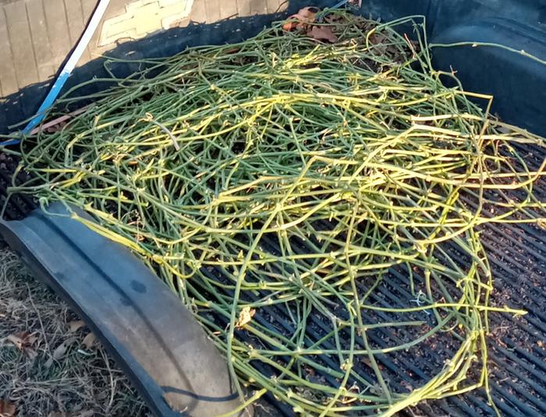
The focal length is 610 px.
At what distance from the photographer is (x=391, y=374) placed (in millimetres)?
1604

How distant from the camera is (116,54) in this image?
251 cm

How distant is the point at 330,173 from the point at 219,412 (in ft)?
3.06

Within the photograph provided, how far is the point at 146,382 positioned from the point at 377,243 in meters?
0.89

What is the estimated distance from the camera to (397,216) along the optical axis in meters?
1.98

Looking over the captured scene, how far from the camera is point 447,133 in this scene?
222 cm

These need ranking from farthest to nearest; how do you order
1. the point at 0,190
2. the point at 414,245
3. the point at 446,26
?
1. the point at 446,26
2. the point at 0,190
3. the point at 414,245

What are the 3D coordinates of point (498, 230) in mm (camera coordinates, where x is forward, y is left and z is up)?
(2059, -758, -74)

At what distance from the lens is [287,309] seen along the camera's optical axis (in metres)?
1.75

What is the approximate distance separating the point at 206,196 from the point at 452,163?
925 mm

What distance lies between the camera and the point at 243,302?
1.73m

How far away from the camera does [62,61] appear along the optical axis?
2.36 m

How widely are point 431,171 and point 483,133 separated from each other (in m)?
0.37

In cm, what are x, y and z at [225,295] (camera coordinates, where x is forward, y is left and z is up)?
(177, 14, -25)

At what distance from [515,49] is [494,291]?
1.05 m

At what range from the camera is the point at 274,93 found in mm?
2385

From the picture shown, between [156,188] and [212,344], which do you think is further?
[156,188]

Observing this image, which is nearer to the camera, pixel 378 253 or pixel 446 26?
pixel 378 253

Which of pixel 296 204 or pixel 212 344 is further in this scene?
pixel 296 204

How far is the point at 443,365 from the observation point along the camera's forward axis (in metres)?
1.63

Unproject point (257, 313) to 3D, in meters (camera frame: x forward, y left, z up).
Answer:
(1.74, 0.05, -0.30)

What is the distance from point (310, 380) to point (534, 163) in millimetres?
1344

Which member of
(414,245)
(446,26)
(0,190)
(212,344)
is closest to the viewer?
(212,344)
